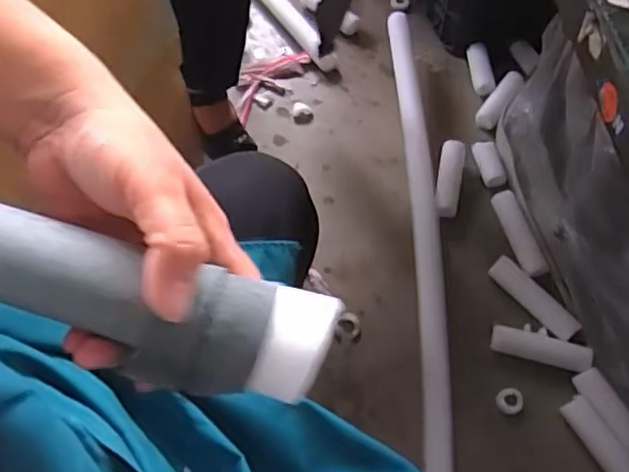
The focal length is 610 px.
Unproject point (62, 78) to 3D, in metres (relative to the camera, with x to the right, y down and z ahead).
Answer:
(-0.108, -0.068, 0.269)

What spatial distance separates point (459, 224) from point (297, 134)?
387mm

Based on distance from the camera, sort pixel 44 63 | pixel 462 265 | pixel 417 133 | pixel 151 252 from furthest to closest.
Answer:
pixel 417 133, pixel 462 265, pixel 44 63, pixel 151 252

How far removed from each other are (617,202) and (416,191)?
403 mm

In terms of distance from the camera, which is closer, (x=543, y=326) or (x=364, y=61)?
(x=543, y=326)

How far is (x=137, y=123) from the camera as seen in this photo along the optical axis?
0.870 feet

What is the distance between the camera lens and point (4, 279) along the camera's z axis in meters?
0.244

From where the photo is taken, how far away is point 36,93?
0.269 metres

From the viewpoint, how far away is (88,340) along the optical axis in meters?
0.257

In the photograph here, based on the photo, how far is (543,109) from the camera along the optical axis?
1114 millimetres

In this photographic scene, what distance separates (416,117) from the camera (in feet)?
4.154

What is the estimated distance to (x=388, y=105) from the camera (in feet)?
4.241

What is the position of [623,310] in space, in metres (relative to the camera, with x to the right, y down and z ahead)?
(0.519, 0.124, 1.012)

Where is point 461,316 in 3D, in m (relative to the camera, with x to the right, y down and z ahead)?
(0.261, 0.142, 1.084)

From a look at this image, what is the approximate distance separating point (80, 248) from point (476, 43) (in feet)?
4.002

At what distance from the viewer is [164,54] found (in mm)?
730

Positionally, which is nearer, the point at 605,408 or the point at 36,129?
the point at 36,129

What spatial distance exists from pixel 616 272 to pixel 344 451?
0.710m

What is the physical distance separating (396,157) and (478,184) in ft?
0.572

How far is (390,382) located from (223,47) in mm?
635

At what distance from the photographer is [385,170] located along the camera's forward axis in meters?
1.233

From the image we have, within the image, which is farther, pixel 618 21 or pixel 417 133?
pixel 417 133

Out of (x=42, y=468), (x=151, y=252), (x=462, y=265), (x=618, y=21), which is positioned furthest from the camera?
(x=462, y=265)
